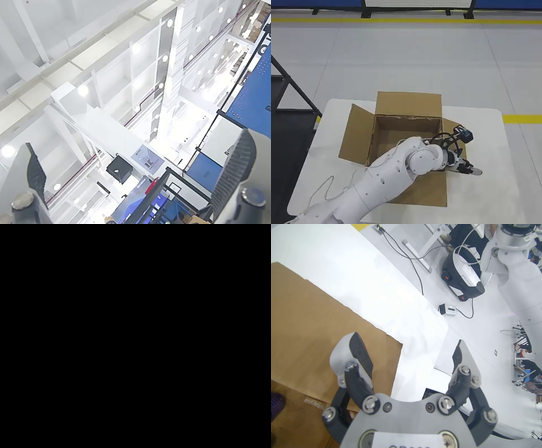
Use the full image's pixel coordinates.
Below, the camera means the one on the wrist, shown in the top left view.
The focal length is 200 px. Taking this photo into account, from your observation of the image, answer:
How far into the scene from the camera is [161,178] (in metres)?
1.217

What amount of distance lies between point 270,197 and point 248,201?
12mm

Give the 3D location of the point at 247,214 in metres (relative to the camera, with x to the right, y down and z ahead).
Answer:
(0.037, 0.035, 0.064)

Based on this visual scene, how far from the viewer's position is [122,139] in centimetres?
463.8

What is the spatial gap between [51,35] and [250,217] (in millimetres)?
4842

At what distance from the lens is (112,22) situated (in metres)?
4.927

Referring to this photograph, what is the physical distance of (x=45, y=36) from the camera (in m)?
4.219

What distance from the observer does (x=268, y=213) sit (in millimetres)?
70

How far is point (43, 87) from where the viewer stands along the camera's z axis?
4152mm

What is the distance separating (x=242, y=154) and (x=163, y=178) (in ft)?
3.965

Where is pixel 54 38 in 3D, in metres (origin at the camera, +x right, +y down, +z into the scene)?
(-1.712, -1.500, 4.349)

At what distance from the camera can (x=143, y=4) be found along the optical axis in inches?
204.30

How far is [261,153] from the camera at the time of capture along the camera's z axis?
0.256ft

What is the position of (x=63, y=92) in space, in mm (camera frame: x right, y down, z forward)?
(-1468, -344, 4154)

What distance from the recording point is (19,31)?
3.829 meters
